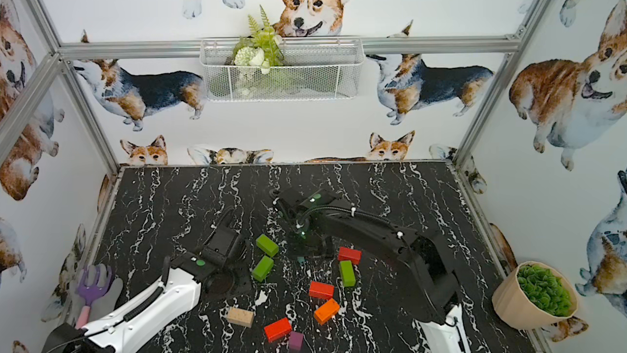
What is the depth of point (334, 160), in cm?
128.6
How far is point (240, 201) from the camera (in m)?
1.146
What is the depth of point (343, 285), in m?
0.959
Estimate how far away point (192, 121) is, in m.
1.163
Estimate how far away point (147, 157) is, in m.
1.264
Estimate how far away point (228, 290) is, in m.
0.736
